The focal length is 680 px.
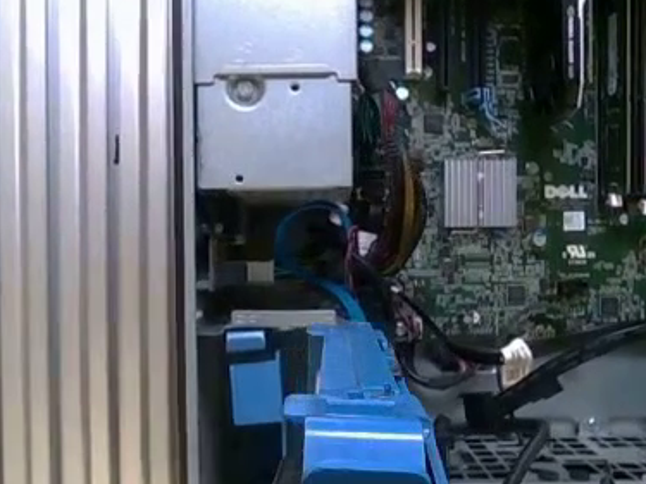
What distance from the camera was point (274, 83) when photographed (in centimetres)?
27.7

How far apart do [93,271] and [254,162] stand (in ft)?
0.684

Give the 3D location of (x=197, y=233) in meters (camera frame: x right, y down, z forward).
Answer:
(-0.052, -0.003, 0.278)

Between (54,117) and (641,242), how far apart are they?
0.380 metres

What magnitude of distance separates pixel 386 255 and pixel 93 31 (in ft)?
0.805

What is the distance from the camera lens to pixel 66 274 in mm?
437

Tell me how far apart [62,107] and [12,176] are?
55 mm

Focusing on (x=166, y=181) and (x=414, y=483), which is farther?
(x=166, y=181)

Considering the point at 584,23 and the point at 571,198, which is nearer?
the point at 584,23

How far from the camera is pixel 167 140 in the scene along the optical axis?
1.449 ft

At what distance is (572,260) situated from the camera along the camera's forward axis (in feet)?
1.393

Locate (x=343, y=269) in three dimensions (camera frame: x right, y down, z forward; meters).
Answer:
(0.010, 0.014, 0.342)

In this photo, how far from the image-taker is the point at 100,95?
44.1cm

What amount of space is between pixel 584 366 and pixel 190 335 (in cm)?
27.9

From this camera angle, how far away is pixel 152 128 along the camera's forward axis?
442 millimetres

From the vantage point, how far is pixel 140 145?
0.441 metres

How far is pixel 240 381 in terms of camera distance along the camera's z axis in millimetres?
284

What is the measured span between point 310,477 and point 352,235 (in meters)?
0.233

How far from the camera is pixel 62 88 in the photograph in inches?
17.33

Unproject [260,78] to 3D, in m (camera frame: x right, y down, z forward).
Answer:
(-0.025, -0.066, 0.277)

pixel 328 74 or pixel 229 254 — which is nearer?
pixel 328 74

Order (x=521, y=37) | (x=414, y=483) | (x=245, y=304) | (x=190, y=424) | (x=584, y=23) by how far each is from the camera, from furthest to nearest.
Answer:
1. (x=521, y=37)
2. (x=584, y=23)
3. (x=245, y=304)
4. (x=190, y=424)
5. (x=414, y=483)

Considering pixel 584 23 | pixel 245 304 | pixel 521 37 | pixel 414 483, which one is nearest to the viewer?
pixel 414 483
